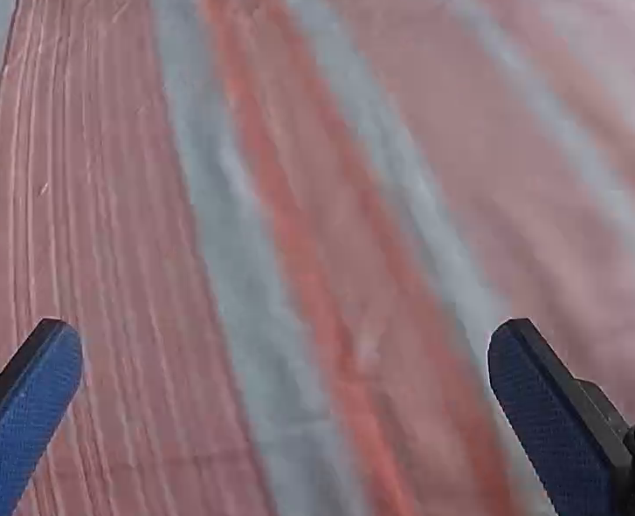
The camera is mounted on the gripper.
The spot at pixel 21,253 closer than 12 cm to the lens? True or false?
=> False
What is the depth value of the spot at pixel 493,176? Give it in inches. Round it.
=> 9 in
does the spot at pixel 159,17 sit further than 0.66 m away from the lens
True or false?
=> False
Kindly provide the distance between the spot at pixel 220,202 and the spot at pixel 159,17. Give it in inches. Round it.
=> 5 in
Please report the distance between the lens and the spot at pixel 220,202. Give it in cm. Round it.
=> 21 cm
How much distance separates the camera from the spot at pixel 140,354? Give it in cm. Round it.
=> 17 cm
